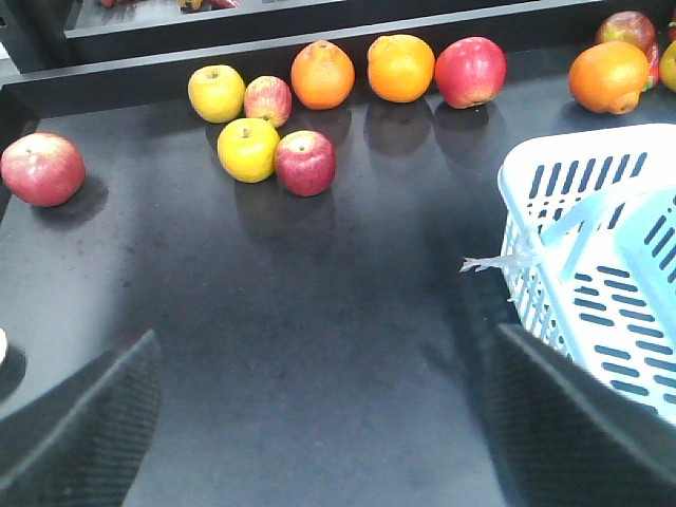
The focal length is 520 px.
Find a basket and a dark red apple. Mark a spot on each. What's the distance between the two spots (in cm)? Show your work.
Basket: at (618, 222), depth ≈ 55.1 cm
Dark red apple: at (470, 69), depth ≈ 67.0 cm
Offset in the image plane ≈ 23.0 cm
Depth offset = 67.0 − 55.1 = 11.9 cm
Total distance = √(offset in the image plane² + depth offset²) = √(23.0² + 11.9²) = 25.9 cm
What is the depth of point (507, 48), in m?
0.802
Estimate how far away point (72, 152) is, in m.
0.651
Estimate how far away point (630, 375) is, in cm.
47.8
